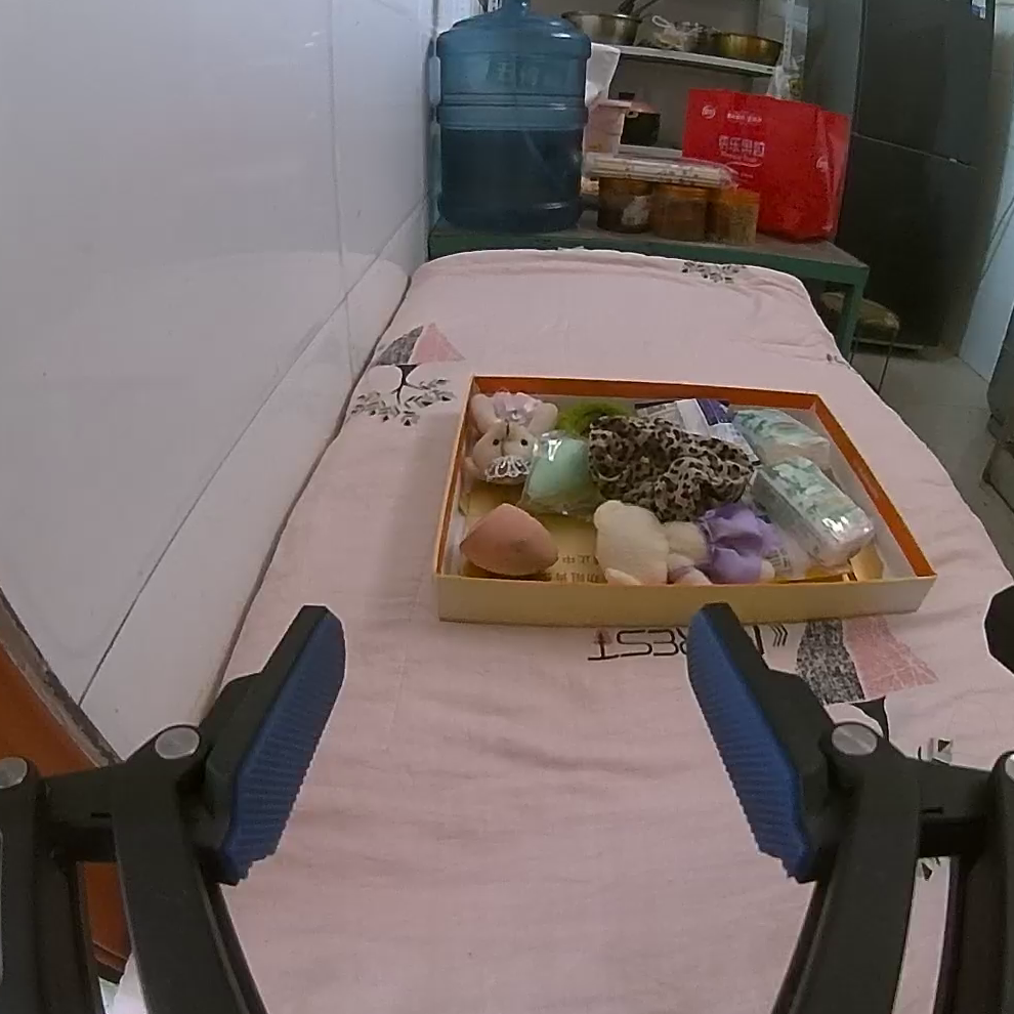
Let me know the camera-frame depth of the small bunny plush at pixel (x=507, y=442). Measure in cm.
41.7
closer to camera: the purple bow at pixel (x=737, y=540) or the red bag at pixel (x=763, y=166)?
purple bow
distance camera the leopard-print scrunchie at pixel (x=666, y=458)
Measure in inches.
15.0
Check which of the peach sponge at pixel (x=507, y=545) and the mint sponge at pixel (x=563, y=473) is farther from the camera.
mint sponge
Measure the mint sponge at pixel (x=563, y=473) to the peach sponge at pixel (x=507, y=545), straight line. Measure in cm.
7.2
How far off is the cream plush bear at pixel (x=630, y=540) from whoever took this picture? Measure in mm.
336
